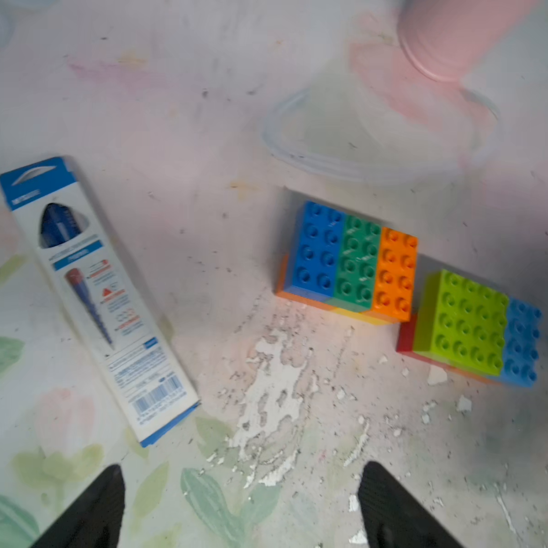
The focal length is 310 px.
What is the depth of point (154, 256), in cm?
24.3
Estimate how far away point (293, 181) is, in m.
0.278
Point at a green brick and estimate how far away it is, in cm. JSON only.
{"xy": [461, 316], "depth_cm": 24.4}
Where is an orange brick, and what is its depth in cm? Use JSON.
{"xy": [397, 259], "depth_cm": 24.3}
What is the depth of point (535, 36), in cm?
37.1
